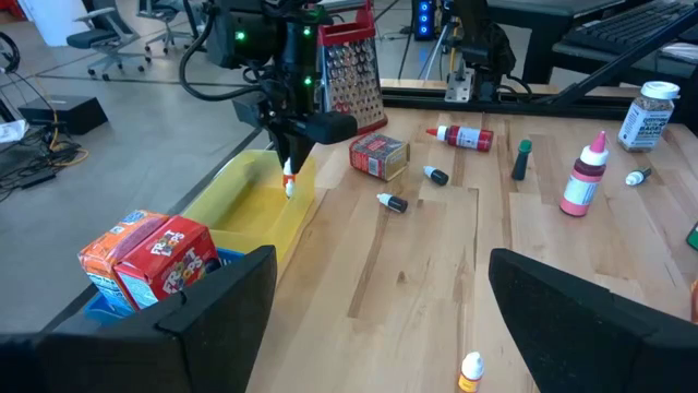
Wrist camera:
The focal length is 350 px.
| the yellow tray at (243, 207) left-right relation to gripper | left |
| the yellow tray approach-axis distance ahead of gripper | 35.6 cm |
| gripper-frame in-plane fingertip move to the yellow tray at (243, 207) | left: 16.1 cm, down: 12.0 cm |
